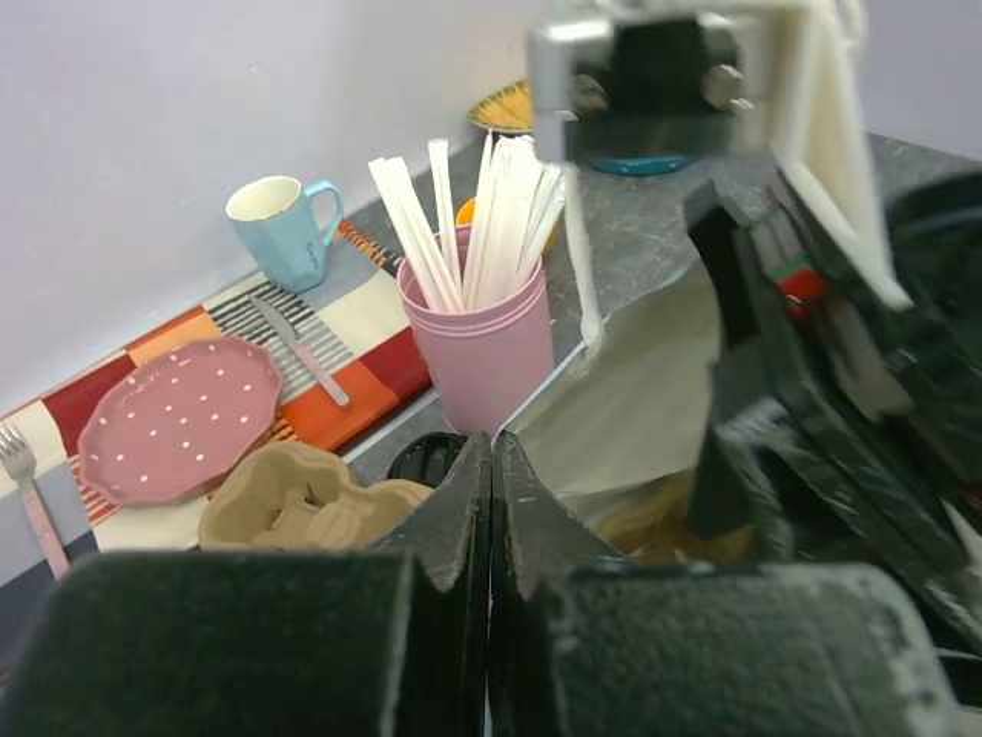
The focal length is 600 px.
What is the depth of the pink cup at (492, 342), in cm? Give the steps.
Real span ≈ 10.2 cm
Opposite edges: (421, 350), (552, 336)
Span in the image = √((552 - 421)² + (350 - 336)²) = 132 px
Depth = focal length · real span / span in the image = 600 · 10.2 / 132 = 46.4 cm
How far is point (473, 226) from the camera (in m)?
0.462
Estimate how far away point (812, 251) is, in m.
0.118
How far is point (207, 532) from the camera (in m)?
0.441
